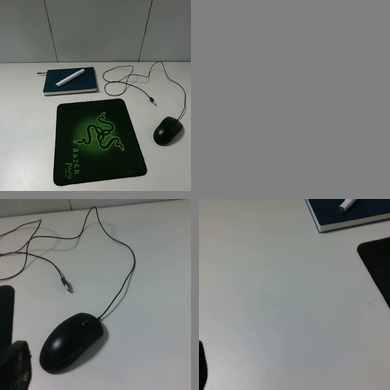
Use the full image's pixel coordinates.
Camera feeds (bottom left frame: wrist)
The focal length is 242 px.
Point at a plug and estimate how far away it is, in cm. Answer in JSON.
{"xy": [67, 285], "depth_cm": 47.3}
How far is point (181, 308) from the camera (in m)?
0.44
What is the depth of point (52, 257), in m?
0.54
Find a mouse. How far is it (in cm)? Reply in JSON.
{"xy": [72, 342], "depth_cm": 36.8}
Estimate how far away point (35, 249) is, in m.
0.56
